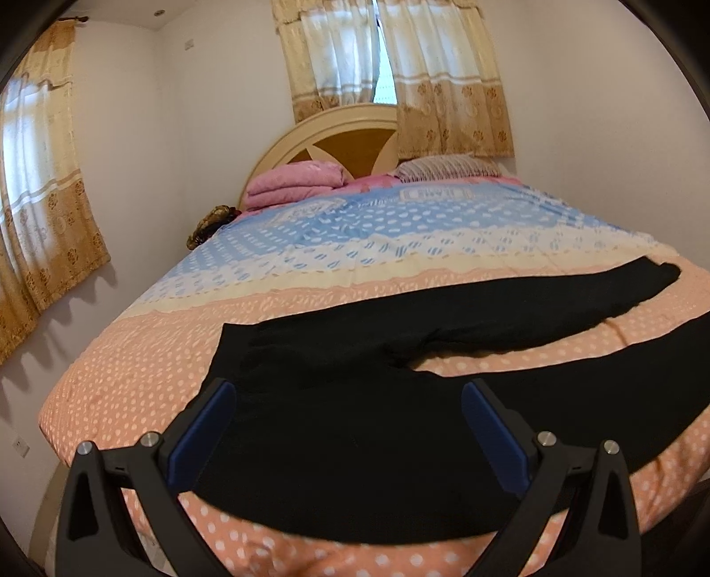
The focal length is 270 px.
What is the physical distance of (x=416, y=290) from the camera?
390 millimetres

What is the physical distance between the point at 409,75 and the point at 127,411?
6.791ft

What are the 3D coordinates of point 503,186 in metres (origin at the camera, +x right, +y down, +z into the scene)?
(0.734, -0.542, 1.029)

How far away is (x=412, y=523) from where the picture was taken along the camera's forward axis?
138mm

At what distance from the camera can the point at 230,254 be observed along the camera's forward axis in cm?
79.1

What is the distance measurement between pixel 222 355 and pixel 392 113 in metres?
1.803

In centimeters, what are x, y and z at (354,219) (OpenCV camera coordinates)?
(2.5, -26.2, 83.2)

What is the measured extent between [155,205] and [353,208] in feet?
5.253

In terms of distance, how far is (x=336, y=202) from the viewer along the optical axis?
1143mm

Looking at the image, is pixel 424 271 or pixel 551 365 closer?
pixel 551 365

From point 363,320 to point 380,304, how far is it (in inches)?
1.74

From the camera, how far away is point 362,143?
1597 mm

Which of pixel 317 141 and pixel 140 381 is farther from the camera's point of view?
pixel 317 141

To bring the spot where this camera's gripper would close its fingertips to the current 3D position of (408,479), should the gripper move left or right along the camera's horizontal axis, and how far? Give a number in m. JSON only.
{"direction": "right", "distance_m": 0.046}

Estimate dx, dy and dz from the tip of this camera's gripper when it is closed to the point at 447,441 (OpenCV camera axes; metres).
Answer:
(0.079, 0.073, 0.051)

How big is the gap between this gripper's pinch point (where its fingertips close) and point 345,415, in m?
0.113

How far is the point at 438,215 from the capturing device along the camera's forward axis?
73.0 centimetres

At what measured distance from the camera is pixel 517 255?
0.450 meters

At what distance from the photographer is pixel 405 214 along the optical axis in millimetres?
787

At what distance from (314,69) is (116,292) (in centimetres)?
195.1

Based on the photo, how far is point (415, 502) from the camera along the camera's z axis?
150 mm

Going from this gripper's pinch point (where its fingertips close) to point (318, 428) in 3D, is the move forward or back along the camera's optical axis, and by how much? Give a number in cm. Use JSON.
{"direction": "forward", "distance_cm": 8.7}

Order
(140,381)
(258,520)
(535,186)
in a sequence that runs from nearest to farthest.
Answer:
(258,520) < (140,381) < (535,186)

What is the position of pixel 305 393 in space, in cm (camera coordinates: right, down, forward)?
(-4.2, 9.2, 26.2)

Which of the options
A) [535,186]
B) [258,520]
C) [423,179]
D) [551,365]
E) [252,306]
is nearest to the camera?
[258,520]

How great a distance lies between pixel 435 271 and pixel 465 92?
1.751 meters
